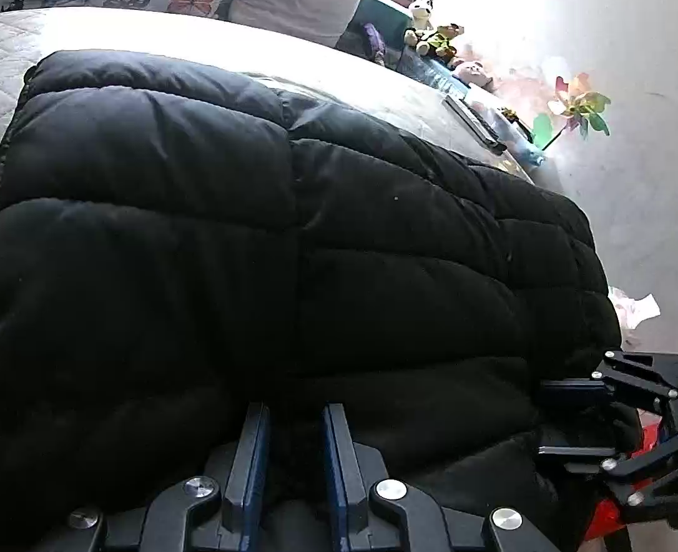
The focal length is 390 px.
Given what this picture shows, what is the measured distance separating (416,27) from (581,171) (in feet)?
4.527

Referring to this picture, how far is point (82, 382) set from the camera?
0.251ft

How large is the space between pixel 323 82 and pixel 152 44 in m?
0.296

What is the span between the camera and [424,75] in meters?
2.026

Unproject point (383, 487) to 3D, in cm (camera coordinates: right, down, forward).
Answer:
(1.1, 4.5, 7.5)

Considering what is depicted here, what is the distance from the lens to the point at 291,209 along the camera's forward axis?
0.436 ft

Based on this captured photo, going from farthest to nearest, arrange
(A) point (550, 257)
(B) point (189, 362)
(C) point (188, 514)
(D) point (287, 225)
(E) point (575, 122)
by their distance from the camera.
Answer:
(E) point (575, 122)
(A) point (550, 257)
(D) point (287, 225)
(B) point (189, 362)
(C) point (188, 514)

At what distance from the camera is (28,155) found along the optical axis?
0.255 feet

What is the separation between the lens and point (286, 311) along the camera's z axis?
5.06 inches

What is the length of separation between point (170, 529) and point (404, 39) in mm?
2628

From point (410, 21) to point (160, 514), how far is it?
2.705 meters

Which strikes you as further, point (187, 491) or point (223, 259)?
point (223, 259)

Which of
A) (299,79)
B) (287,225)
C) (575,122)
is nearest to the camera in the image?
(287,225)

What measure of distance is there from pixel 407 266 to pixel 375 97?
0.640 meters

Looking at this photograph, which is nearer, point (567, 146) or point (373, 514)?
point (373, 514)

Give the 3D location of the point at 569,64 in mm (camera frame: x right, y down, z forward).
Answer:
(1244, -1139, 1554)

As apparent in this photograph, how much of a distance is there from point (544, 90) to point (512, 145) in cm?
56.0

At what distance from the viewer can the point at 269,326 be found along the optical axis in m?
0.124

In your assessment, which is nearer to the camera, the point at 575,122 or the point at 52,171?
the point at 52,171

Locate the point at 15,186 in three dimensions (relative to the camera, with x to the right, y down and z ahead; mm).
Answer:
(-86, -27, 75)

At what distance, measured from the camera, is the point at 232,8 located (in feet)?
4.779

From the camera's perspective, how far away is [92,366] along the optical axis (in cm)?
7.9

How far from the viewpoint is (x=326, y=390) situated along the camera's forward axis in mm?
131
